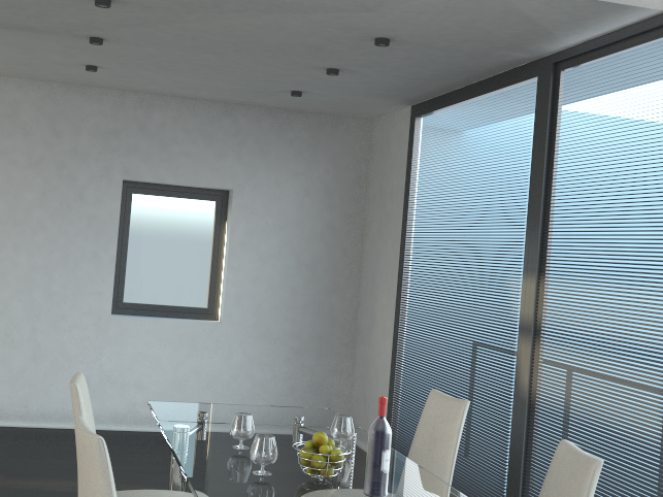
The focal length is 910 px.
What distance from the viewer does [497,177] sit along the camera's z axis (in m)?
5.52

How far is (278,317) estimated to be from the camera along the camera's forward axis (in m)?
7.60

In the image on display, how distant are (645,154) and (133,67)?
352 centimetres

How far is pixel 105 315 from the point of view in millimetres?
7186

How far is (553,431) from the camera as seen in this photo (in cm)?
470

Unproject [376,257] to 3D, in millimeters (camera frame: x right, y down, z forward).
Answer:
(363, 70, 7409)

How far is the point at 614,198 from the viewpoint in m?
4.38

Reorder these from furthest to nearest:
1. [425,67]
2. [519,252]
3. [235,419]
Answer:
1. [425,67]
2. [519,252]
3. [235,419]

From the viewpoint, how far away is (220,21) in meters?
4.76

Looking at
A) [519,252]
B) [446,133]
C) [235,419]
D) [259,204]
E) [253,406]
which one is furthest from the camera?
[259,204]

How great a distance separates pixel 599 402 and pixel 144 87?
423 cm

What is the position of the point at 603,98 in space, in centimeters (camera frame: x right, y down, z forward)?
(132, -73, 453)

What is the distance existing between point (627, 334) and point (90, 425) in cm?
236

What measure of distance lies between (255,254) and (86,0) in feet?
10.9

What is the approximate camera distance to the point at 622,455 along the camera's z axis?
13.6ft

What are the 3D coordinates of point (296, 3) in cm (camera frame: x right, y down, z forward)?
(-17, -117, 433)

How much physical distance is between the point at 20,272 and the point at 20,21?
8.27 ft

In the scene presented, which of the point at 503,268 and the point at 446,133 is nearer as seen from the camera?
the point at 503,268

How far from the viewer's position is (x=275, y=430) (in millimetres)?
4001

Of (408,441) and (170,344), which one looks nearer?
(408,441)

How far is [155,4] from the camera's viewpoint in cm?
452

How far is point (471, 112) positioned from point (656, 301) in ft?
7.40

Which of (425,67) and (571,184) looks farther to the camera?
(425,67)
